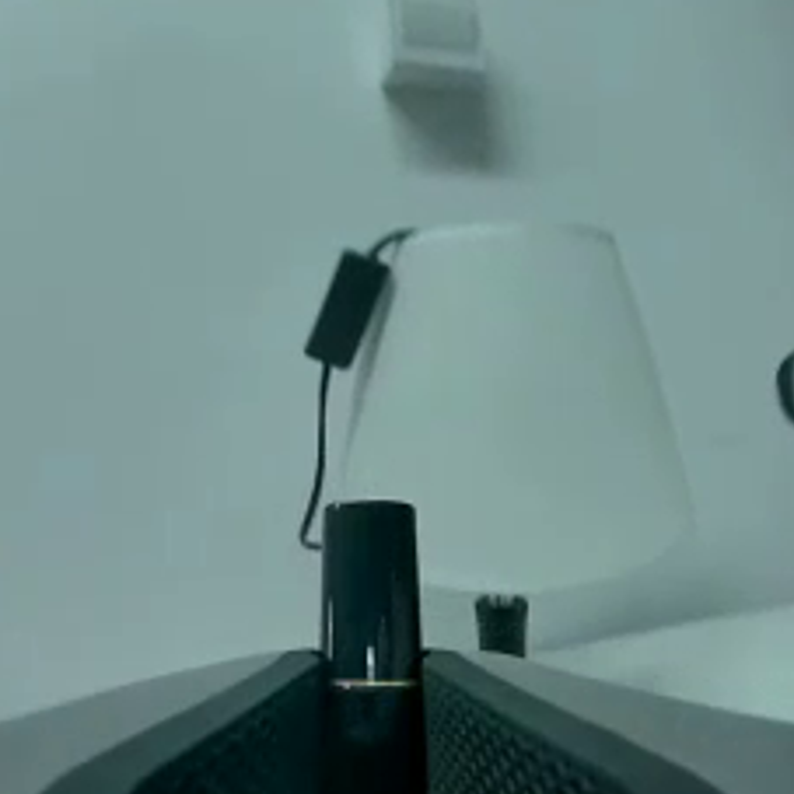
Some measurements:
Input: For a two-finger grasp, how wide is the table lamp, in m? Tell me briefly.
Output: About 0.171 metres.
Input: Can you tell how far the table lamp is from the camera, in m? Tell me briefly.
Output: Approximately 0.240 metres.
